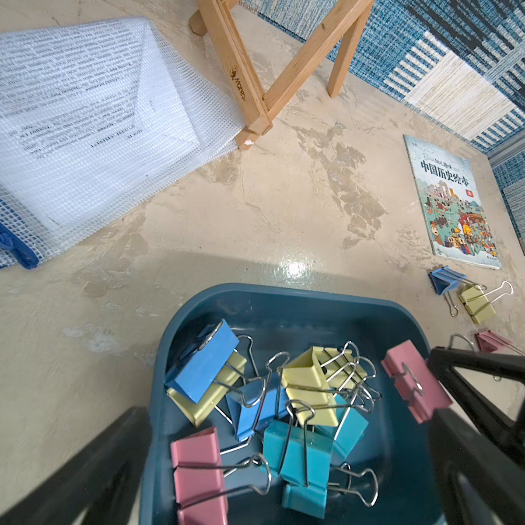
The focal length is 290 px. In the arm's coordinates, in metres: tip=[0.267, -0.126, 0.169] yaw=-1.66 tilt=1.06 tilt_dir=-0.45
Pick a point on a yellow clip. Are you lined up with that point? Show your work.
Yellow clip: at (197, 412)
Going straight down, the gripper lands at: (190, 421)
Error right in the image ≈ 0.003 m
Error up in the image ≈ 0.005 m
Image right, in the arm's axes = (cos(yaw), sin(yaw)) = (cos(-1.66), sin(-1.66)) = (-0.089, -0.996)
Image up, in the arm's axes = (-sin(yaw), cos(yaw)) = (0.996, -0.089)
Move = error right * image right + error up * image up = 0.003 * (-0.089, -0.996) + 0.005 * (0.996, -0.089) = (0.005, -0.003) m
New position = tip + move = (0.267, -0.126) + (0.005, -0.003) = (0.272, -0.129) m
Length of the move = sqrt(0.005^2 + (-0.003)^2) = 0.006 m
Lined up (within 0.02 m)? 0.006 < 0.02, so yes
